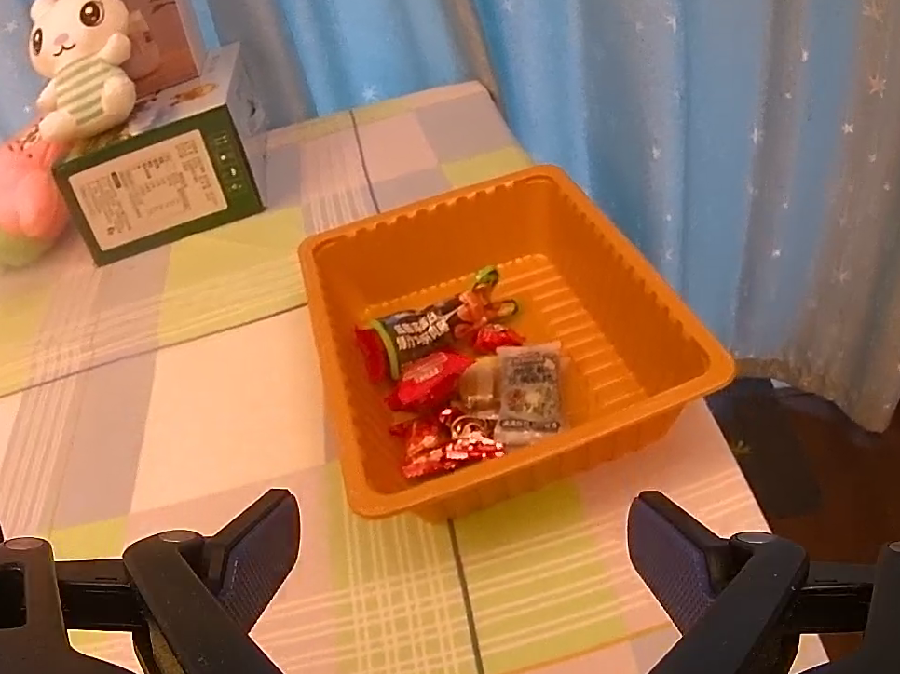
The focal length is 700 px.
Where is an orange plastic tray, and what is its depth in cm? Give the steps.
Position in the image: (639, 353)
Edges: (325, 395), (668, 285)
Apparent size = √((668 - 325)² + (395 - 285)²) = 360 px
True size ≈ 21.9 cm
Distance from the camera = focal length × true size / apparent size = 700 × 21.9 / 360 = 42.6 cm
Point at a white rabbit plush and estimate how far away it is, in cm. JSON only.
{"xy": [80, 42], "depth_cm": 59.5}
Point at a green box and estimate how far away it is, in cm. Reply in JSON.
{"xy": [184, 168], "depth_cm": 66.2}
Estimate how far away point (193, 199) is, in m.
0.68
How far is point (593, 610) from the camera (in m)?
0.34
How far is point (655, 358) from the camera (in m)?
0.43
